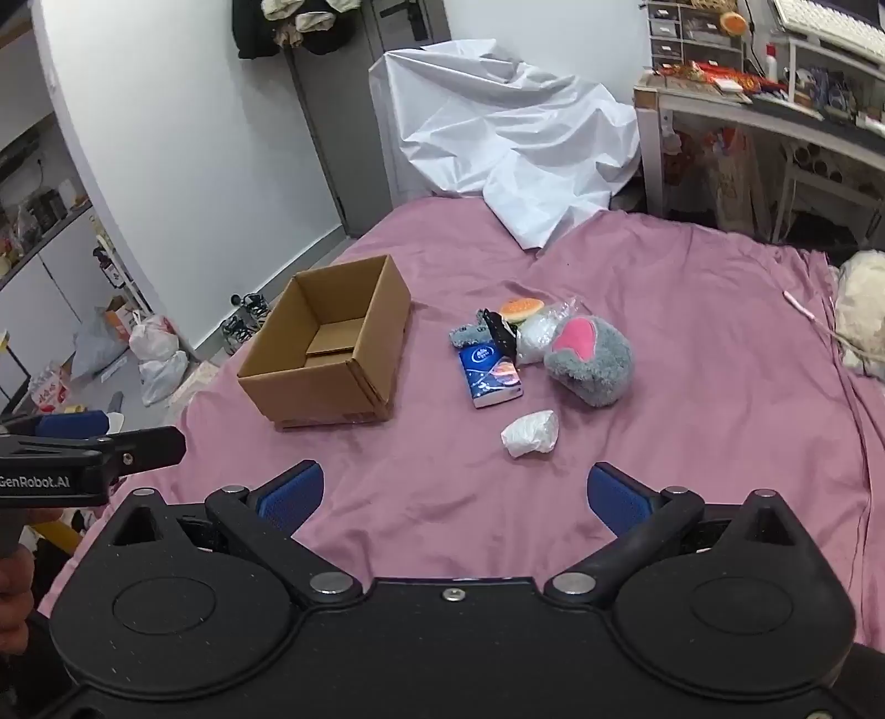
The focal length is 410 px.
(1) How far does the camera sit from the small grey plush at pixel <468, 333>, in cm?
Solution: I'd say 47.0 centimetres.
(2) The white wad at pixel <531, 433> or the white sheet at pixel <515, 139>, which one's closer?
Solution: The white wad is closer to the camera.
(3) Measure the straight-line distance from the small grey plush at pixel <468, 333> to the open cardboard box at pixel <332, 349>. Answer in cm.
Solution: My estimate is 18.8 centimetres.
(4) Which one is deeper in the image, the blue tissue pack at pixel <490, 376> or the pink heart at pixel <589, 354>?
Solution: The blue tissue pack is the farther one.
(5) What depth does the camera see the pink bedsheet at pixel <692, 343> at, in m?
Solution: Roughly 0.408 metres from the viewpoint.
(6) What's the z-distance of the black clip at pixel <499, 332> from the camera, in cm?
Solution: Roughly 41.2 centimetres.
